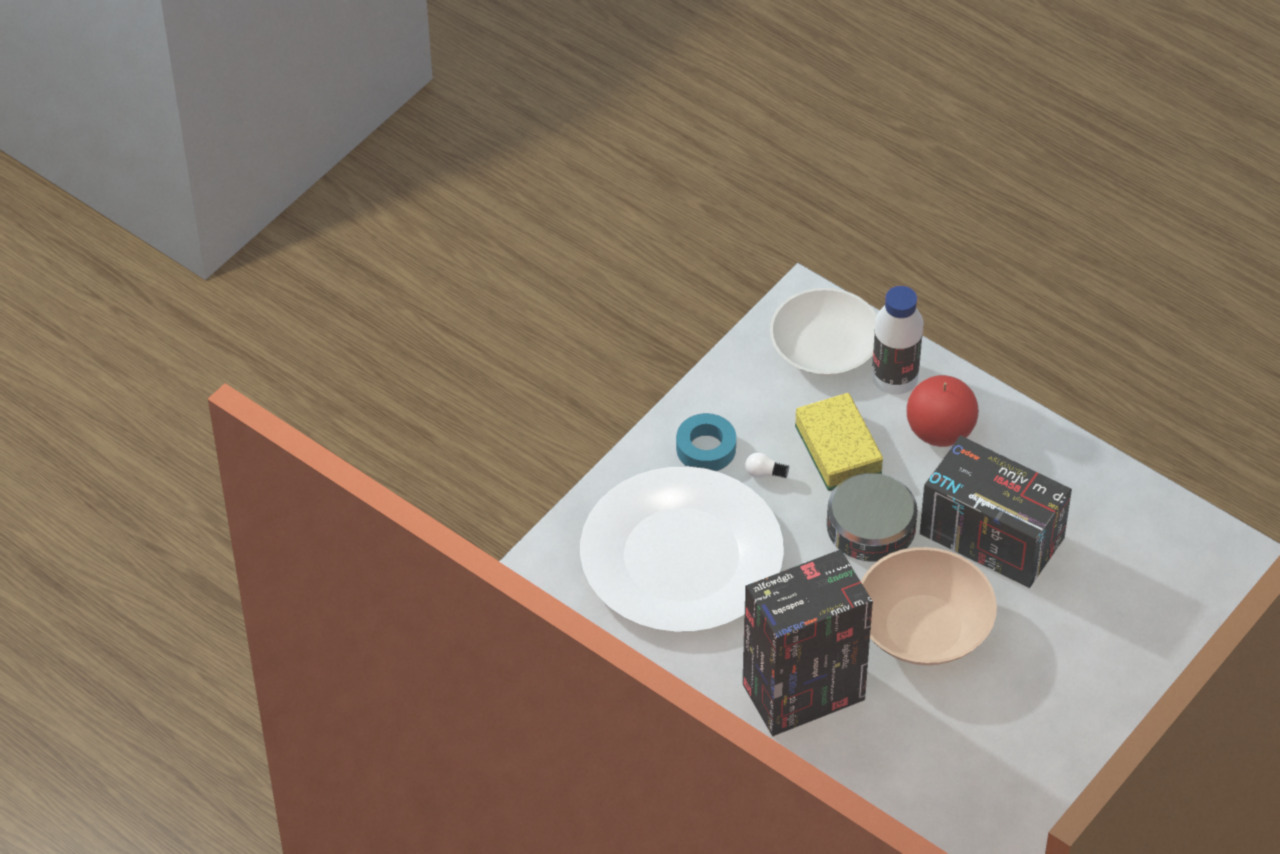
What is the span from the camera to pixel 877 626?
327.6cm

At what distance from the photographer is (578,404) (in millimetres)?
4584

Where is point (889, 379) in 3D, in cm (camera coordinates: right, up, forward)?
(24.3, 4.6, 344.3)

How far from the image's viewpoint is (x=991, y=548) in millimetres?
3304

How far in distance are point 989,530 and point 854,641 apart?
211 mm

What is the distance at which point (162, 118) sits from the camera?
14.748ft

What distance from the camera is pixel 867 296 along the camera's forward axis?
4.693 metres

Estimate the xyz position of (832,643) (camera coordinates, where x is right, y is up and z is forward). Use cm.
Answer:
(17.1, -19.2, 313.9)

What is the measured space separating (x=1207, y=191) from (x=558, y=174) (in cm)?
88.2

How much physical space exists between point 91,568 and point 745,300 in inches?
36.73

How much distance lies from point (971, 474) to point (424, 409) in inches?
55.58

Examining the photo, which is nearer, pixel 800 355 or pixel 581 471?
pixel 800 355

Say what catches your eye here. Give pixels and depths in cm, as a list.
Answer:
- bowl (824, 330): 350.5 cm
- can (871, 516): 332.5 cm

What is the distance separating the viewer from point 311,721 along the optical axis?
3.049 m

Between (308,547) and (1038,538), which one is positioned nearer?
(308,547)

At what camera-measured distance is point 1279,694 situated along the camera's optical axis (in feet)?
9.751

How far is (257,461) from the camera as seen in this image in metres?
2.778
